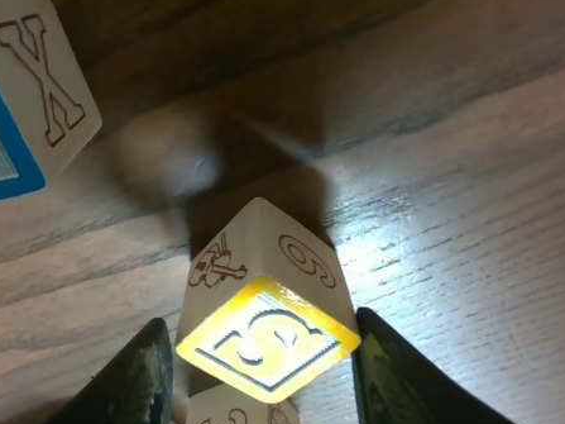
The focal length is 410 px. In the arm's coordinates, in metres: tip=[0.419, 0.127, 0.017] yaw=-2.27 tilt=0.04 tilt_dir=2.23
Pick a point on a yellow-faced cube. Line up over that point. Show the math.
Yellow-faced cube: pixel (262, 334)
Going straight down, the gripper lands at: (250, 350)
Gap right in the image ~ 0.001 m
Gap up in the image ~ 0.009 m
Image right, in the arm's axes = (cos(yaw), sin(yaw)) = (cos(-2.27), sin(-2.27)) = (-0.644, -0.765)
Image up, in the arm's axes = (-sin(yaw), cos(yaw)) = (0.765, -0.644)
Move = gap right * image right + gap up * image up = 0.001 * (-0.644, -0.765) + 0.009 * (0.765, -0.644) = (0.006, -0.007) m
Target = tip + move = (0.419, 0.127) + (0.006, -0.007) = (0.425, 0.120) m
Length of the move = sqrt(0.006**2 + (-0.007)**2) = 0.009 m
Lined up before moving (within 0.02 m)? 0.009 < 0.02, so yes
